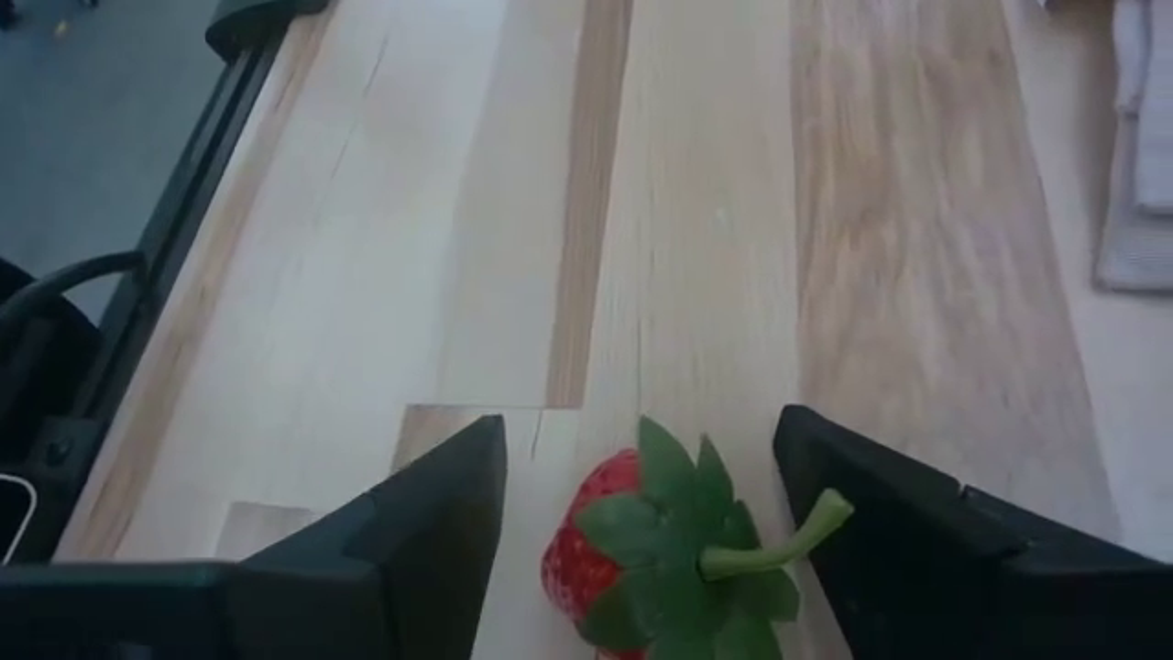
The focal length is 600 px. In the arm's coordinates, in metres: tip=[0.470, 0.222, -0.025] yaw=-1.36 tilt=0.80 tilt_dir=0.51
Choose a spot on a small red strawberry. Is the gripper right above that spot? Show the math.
Small red strawberry: pixel (631, 561)
Going straight down, the gripper lands at: (646, 434)
Error right in the picture ≈ -0.002 m
Error up in the picture ≈ -0.022 m
Picture right, in the arm's axes = (cos(yaw), sin(yaw)) = (cos(-1.36), sin(-1.36)) = (0.209, -0.978)
Picture up, in the arm's axes = (-sin(yaw), cos(yaw)) = (0.978, 0.209)
Move = error right * picture right + error up * picture up = -0.002 * (0.209, -0.978) + (-0.022) * (0.978, 0.209) = (-0.022, -0.003) m
Goal = tip + move = (0.470, 0.222) + (-0.022, -0.003) = (0.448, 0.219) m
Length of the move = sqrt((-0.022)^2 + (-0.003)^2) = 0.022 m
Lined up (within 0.02 m)? 0.022 >= 0.02, so no
